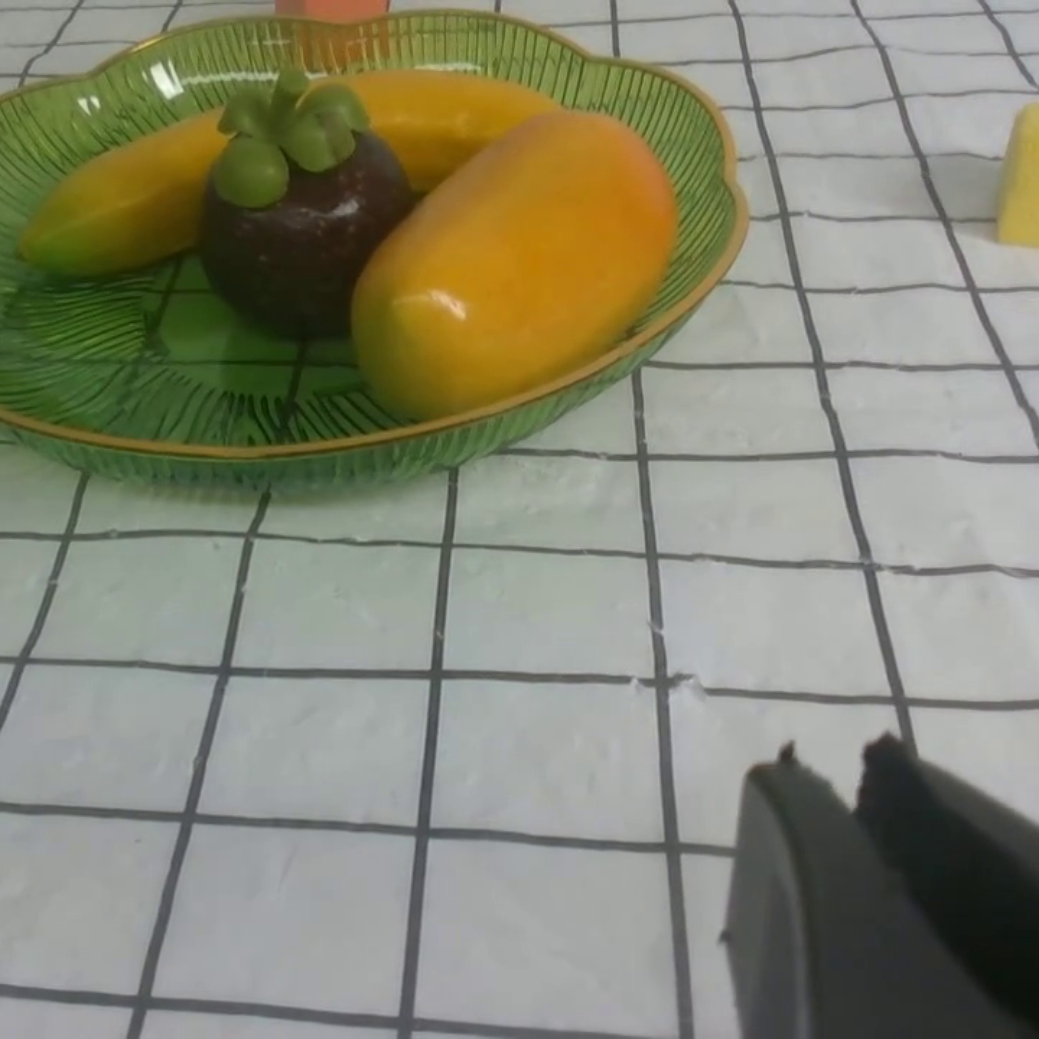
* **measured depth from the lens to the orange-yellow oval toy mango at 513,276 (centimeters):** 31.0
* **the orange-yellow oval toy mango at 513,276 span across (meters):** 0.058
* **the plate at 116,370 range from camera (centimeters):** 38.7
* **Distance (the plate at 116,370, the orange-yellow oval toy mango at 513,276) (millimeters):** 132
